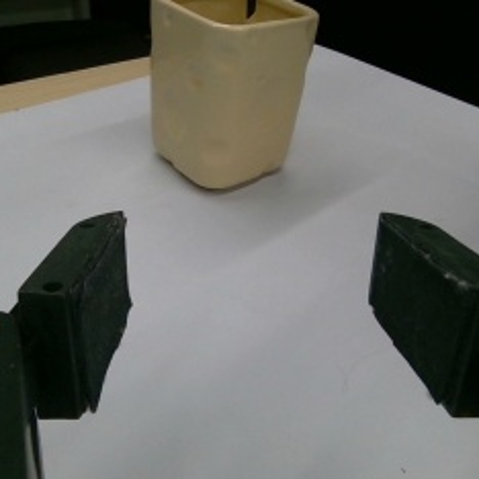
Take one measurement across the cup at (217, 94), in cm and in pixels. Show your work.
Physical span: about 9.7 cm
Edges: (152, 94), (301, 94)
Span in the image = 301 - 152 = 149 px
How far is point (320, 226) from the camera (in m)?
0.289
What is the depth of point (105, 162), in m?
0.322
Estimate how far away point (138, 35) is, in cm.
115.9
